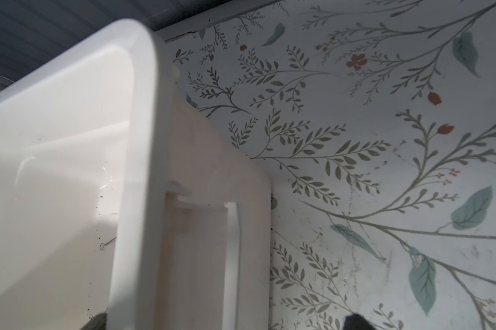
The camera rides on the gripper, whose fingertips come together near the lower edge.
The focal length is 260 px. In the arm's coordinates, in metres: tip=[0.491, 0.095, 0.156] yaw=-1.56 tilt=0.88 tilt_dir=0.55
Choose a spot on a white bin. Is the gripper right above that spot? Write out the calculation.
White bin: at (136, 195)
Where the gripper would land: (316, 285)
Offset right in the image ≈ -0.018 m
Offset up in the image ≈ 0.043 m
Image right, in the arm's axes = (cos(yaw), sin(yaw)) = (cos(-1.56), sin(-1.56)) = (0.011, -1.000)
Image up, in the arm's axes = (-sin(yaw), cos(yaw)) = (1.000, 0.011)
Move = offset right * image right + offset up * image up = -0.018 * (0.011, -1.000) + 0.043 * (1.000, 0.011) = (0.043, 0.018) m
Goal = tip + move = (0.491, 0.095) + (0.043, 0.018) = (0.534, 0.113) m
Length of the move = sqrt(0.043^2 + 0.018^2) = 0.047 m
Lined up (within 0.02 m)? 0.047 >= 0.02, so no
